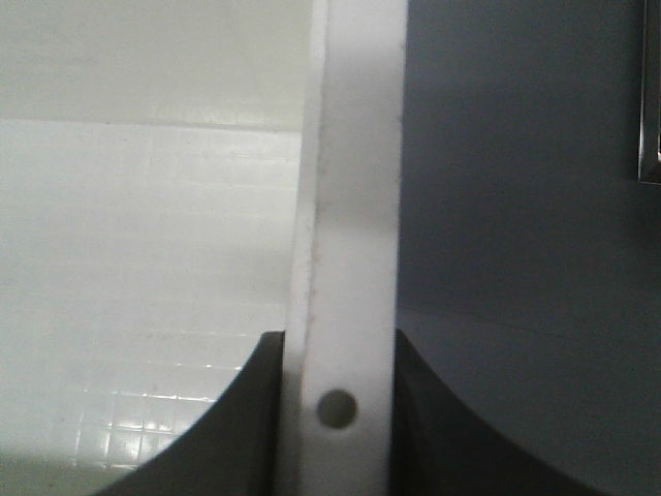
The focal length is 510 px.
The camera's distance to point (20, 26) comes out to 23 cm.
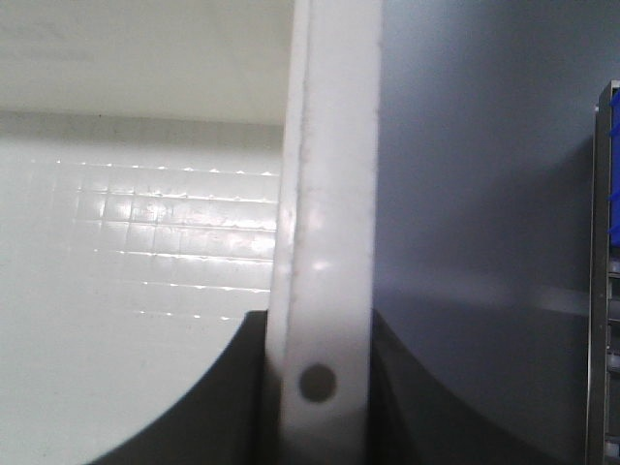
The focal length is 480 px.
The camera's distance to point (294, 398) comes out to 8 cm.
